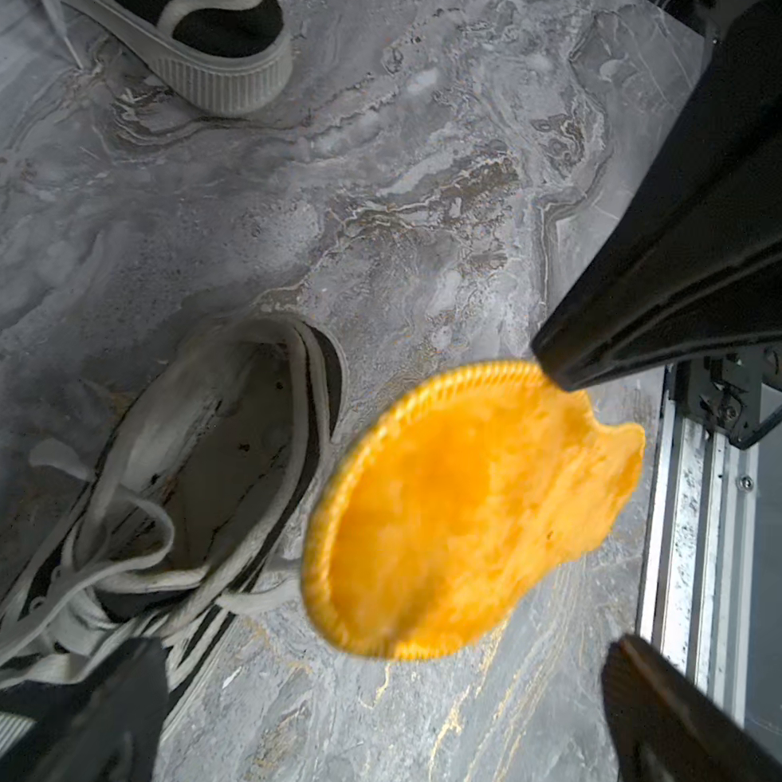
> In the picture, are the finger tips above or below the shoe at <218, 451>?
below
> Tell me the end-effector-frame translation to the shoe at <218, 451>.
left 8.7 centimetres, down 7.0 centimetres, forward 16.0 centimetres
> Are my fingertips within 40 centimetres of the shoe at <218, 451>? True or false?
true
